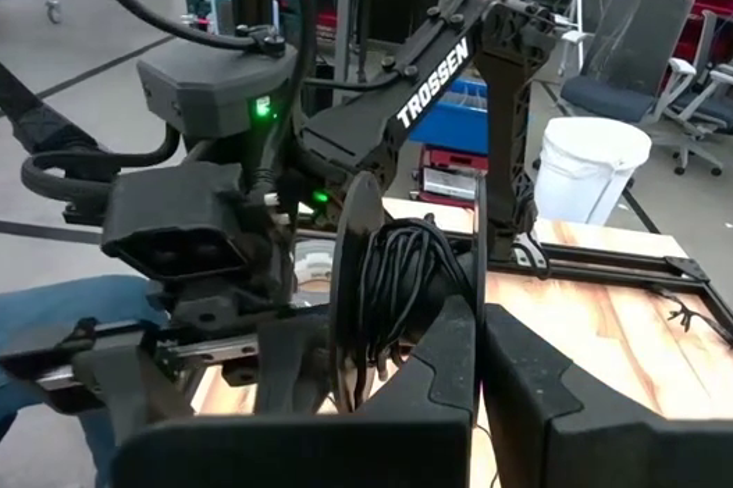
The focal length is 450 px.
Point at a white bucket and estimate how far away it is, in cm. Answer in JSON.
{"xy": [594, 150], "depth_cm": 177.1}
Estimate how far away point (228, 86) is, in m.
0.212
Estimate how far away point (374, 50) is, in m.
3.447
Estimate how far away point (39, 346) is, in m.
0.197
